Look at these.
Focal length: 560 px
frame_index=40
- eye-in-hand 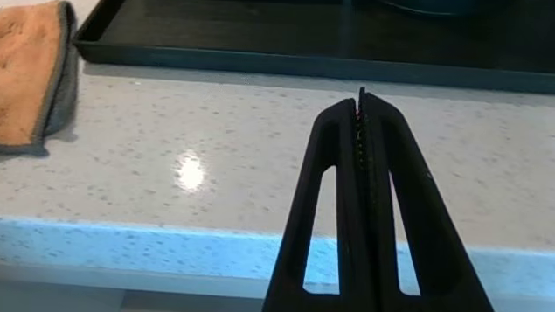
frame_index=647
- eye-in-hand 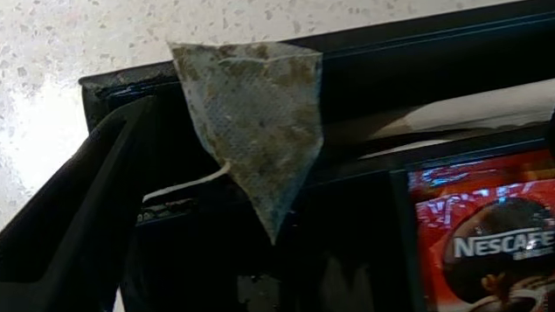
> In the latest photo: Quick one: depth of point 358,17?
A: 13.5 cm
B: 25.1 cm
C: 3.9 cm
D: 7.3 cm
B
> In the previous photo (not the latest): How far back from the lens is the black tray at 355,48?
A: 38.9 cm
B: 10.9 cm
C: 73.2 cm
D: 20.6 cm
A
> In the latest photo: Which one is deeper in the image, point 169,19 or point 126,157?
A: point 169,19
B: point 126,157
A
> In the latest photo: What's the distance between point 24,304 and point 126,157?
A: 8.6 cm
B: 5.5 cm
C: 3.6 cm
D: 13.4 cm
C
